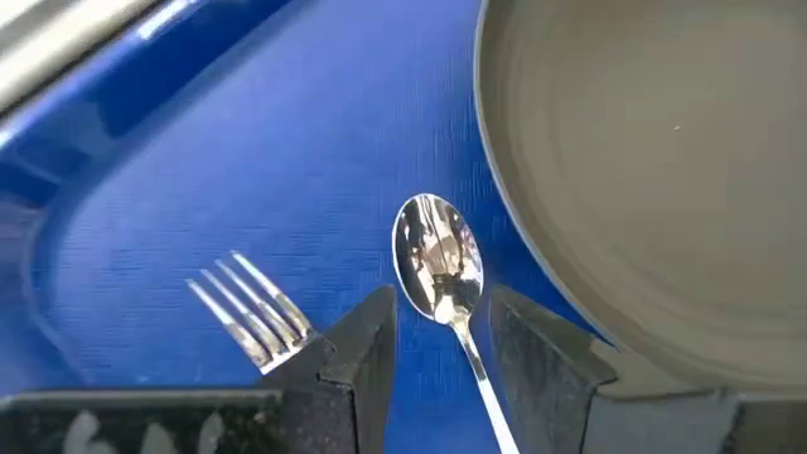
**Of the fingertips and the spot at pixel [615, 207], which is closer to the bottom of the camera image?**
the fingertips

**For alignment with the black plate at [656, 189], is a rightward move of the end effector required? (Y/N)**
Y

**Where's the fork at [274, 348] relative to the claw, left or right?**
left

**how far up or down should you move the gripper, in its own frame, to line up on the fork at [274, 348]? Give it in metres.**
down by 0.055 metres

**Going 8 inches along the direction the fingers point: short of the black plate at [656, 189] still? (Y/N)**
N

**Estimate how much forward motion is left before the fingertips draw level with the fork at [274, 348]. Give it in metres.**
0.054 metres

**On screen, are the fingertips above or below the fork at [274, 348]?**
above

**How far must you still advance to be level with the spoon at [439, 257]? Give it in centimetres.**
6.5 centimetres

